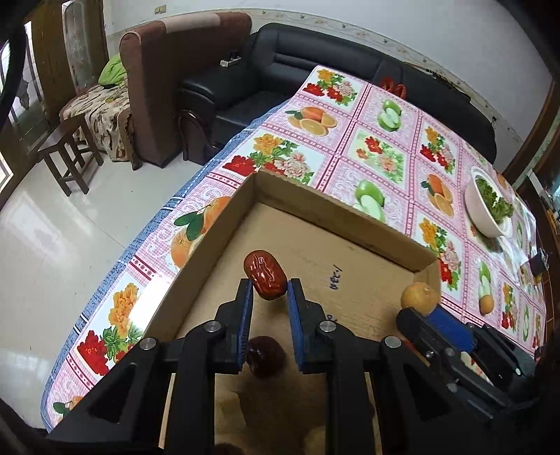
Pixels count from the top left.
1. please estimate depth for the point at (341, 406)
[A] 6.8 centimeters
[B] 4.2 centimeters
B
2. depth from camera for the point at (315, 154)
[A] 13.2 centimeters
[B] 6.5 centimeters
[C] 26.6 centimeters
C
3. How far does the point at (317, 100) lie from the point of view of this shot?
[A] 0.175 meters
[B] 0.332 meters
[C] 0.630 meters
B
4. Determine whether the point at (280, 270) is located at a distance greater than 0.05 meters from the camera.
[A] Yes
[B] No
A
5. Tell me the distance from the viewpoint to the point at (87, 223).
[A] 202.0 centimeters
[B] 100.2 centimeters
B
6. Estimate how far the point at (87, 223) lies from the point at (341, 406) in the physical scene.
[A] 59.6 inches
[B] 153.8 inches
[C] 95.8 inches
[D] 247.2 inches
A
